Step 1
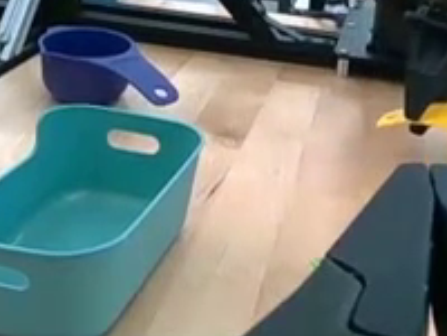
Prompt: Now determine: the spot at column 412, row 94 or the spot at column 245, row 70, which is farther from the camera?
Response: The spot at column 245, row 70, I'd say.

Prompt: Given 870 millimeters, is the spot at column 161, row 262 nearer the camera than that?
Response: yes

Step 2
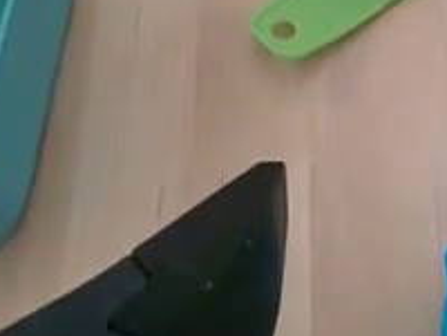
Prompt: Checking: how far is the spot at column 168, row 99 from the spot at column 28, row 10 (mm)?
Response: The distance is about 63 millimeters.

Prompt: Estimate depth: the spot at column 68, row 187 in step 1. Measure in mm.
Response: The spot at column 68, row 187 in step 1 sits about 477 millimeters away.

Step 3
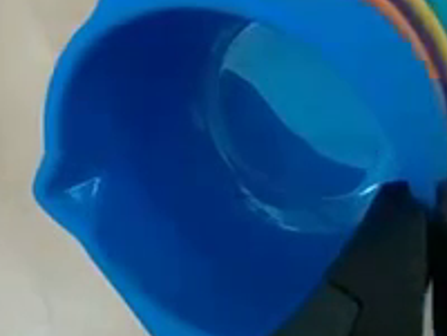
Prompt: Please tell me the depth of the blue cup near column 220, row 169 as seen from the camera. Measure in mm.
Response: The camera is 144 millimeters from the blue cup near column 220, row 169.

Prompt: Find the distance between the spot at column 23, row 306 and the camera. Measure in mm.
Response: The camera is 263 millimeters from the spot at column 23, row 306.

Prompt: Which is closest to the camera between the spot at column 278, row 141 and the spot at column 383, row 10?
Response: The spot at column 383, row 10.

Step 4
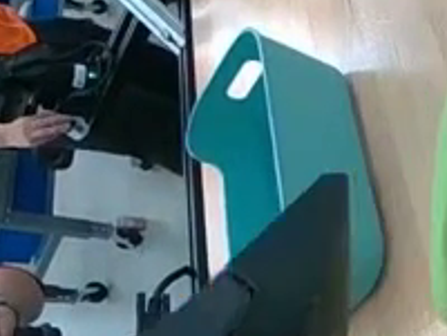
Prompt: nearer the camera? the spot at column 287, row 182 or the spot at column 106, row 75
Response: It looks like the spot at column 287, row 182 is nearer.

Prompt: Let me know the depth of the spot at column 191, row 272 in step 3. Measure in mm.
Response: The spot at column 191, row 272 in step 3 sits about 135 millimeters away.

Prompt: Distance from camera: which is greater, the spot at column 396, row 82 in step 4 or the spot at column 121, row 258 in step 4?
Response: The spot at column 121, row 258 in step 4 is more distant.

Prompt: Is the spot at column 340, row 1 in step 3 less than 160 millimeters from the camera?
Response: yes

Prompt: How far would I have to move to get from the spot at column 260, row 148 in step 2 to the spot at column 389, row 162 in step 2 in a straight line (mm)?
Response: Estimated: 51 millimeters.

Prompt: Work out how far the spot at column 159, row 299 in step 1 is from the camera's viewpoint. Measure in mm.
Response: The camera is 400 millimeters from the spot at column 159, row 299 in step 1.

